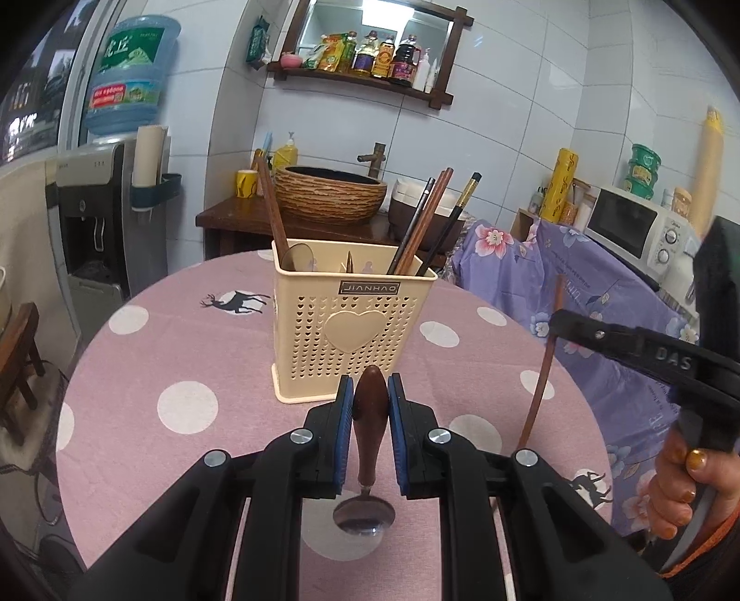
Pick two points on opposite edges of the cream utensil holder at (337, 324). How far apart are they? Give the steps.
True span ≈ 13.3 cm
Edges: (353, 375), (354, 243)
Apparent span = √((354 - 353)² + (375 - 243)²) = 132 px
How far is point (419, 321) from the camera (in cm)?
47.4
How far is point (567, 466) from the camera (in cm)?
25.8
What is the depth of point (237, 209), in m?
0.805
